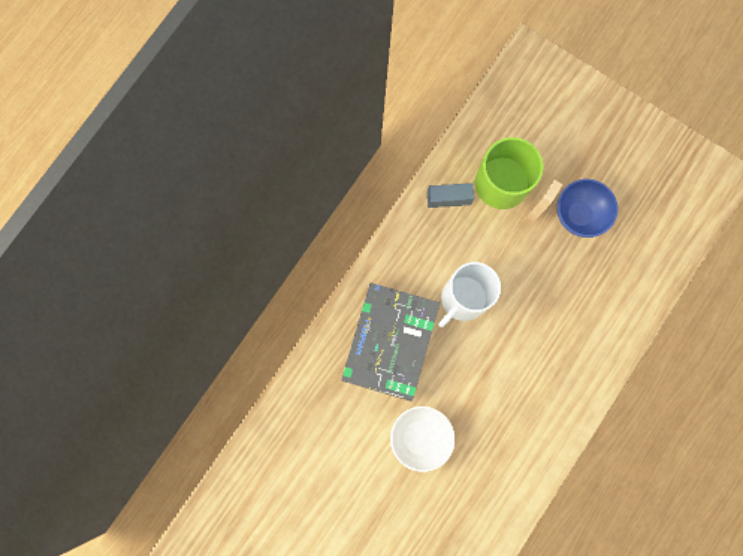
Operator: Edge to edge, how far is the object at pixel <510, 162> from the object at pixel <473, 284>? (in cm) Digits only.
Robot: 13.6
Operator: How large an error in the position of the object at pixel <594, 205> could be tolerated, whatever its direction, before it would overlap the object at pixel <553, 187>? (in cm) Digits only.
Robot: 1.4
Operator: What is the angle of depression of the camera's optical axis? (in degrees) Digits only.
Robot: 78
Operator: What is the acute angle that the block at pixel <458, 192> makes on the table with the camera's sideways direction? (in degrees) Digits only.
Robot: 4
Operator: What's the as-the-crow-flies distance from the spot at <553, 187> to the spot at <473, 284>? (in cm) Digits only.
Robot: 21.4
